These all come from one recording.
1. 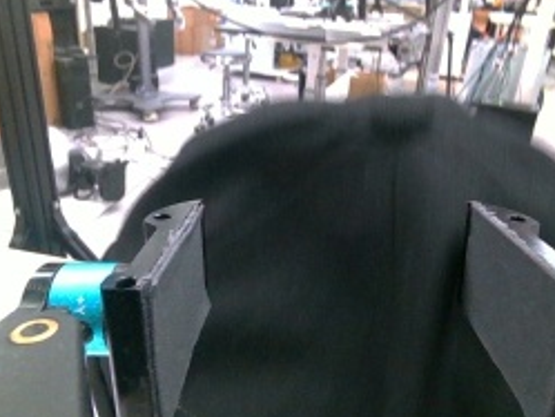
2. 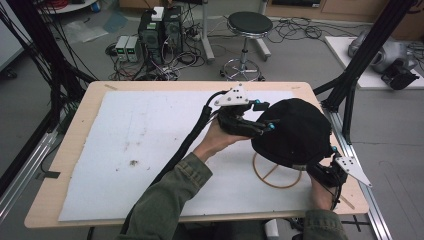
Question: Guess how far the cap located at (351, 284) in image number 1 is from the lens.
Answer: 16 centimetres

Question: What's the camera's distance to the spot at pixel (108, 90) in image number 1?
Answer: 363 centimetres

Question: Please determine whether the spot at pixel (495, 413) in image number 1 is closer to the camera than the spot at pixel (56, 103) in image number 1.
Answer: yes

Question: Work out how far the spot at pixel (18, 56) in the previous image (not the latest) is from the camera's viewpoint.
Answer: 111 centimetres

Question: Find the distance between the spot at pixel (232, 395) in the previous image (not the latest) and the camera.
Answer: 16 centimetres

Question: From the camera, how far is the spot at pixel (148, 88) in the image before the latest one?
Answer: 368 centimetres

